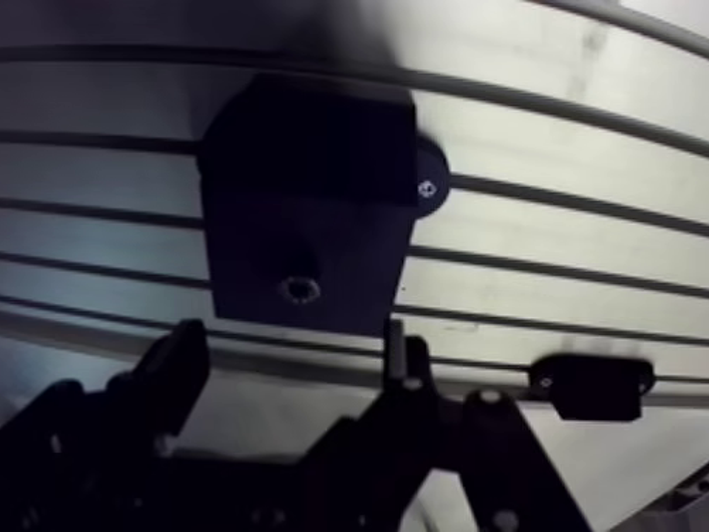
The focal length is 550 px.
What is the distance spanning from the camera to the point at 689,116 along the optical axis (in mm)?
210

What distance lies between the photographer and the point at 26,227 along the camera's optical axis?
295 millimetres

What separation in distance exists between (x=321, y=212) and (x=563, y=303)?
0.194 m

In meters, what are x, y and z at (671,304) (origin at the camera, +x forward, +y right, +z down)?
(0.307, 0.204, 0.024)

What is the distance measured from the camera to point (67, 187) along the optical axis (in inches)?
10.63

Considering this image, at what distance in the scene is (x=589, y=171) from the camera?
241 millimetres

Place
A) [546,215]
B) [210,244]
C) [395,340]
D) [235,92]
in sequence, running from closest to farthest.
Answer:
[395,340] < [210,244] < [235,92] < [546,215]

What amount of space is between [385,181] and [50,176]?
7.77 inches

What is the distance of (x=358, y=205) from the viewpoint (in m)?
0.179

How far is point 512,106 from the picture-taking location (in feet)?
0.729

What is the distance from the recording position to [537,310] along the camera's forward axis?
1.047 ft

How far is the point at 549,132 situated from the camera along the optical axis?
22.8cm

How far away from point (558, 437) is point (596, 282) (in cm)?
18.2

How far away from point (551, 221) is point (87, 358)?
336mm

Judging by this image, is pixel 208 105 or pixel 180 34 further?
pixel 208 105

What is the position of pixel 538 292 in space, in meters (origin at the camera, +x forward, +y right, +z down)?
(0.307, 0.108, 0.015)

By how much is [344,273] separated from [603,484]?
18.05 inches

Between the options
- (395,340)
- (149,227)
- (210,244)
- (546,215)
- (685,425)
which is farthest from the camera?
(685,425)

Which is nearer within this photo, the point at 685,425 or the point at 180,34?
the point at 180,34

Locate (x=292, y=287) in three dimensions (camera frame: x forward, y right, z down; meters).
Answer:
(0.203, -0.023, 0.008)

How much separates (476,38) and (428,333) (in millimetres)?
194

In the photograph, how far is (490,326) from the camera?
0.332 m

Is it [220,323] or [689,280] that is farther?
[220,323]
